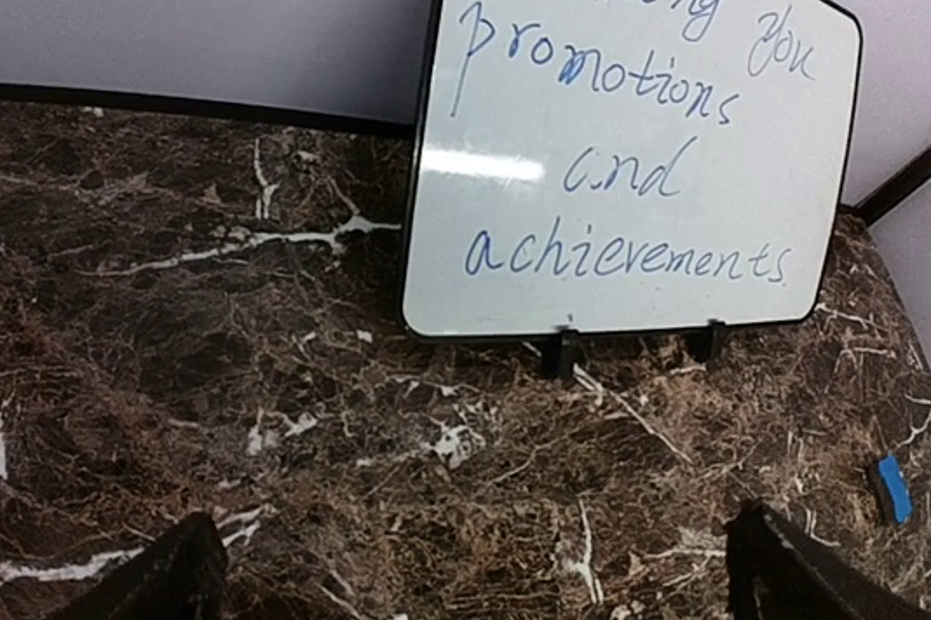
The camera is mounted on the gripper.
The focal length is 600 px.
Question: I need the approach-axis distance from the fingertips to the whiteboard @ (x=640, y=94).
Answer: Roughly 12.6 in

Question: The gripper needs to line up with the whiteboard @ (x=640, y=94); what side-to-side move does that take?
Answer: 4.4 in to the right

